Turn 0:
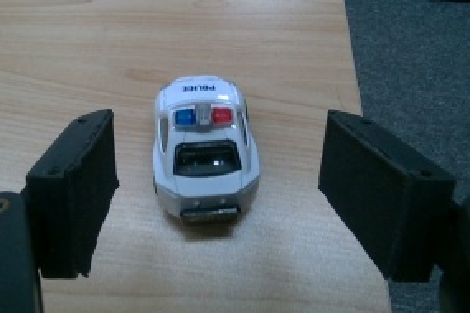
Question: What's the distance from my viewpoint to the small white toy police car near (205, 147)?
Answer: 12.8 cm

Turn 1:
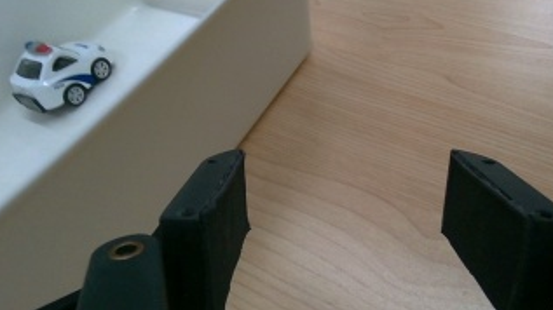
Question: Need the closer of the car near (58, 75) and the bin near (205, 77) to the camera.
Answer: The bin

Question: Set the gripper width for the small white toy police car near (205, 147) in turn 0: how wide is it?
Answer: 3.9 cm

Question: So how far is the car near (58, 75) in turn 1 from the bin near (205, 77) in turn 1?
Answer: 14.6 cm

